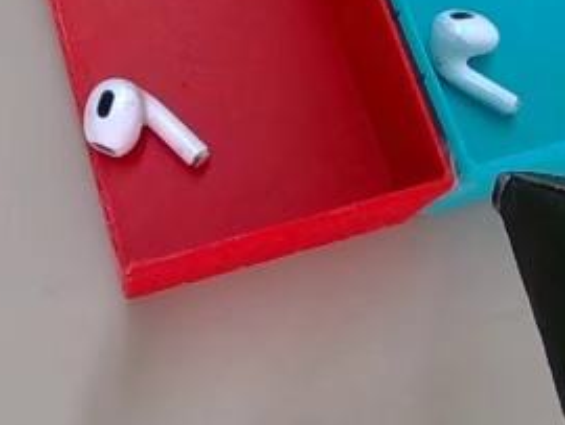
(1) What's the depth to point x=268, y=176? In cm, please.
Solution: approximately 21.0 centimetres
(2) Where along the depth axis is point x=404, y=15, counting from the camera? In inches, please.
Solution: approximately 7.7 inches
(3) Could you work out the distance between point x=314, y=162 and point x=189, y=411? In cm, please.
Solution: approximately 6.8 centimetres
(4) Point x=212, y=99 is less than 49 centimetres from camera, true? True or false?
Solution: true
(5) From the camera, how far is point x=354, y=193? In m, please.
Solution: approximately 0.212 metres
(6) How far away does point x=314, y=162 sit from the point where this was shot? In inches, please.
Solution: approximately 8.4 inches
